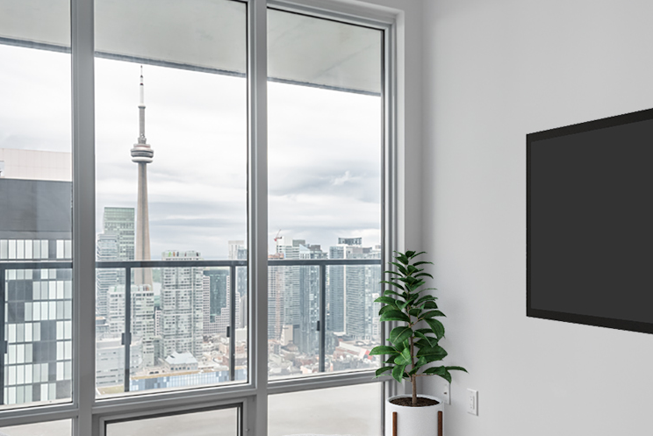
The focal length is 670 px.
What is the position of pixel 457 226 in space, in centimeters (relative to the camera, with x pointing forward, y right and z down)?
(384, 76, 6)

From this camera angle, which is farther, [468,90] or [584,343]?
[468,90]

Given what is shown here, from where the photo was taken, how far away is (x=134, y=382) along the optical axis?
3.42 m

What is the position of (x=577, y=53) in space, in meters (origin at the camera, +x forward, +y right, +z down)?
(3.05, 1.14, -0.74)

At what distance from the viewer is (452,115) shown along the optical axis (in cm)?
390

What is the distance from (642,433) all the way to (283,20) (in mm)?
2836

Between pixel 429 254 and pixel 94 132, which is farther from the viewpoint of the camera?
pixel 429 254

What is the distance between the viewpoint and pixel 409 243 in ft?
13.4

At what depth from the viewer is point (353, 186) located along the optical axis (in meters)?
4.11

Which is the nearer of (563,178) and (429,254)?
(563,178)

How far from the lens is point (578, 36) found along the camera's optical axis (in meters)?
3.05

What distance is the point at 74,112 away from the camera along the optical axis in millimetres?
3336

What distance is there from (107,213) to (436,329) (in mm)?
1876

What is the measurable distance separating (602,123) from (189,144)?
205cm

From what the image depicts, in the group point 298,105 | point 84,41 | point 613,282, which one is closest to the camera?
point 613,282

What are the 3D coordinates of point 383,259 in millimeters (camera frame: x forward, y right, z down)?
(4154, 361, 262)

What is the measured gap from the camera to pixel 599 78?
9.62ft

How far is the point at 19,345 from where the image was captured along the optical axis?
10.4 ft

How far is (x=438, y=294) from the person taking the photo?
3998 mm

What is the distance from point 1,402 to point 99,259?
0.79m

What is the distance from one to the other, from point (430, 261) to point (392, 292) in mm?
317

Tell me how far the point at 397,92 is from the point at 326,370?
1.75m

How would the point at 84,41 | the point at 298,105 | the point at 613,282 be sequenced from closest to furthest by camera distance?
the point at 613,282 < the point at 84,41 < the point at 298,105
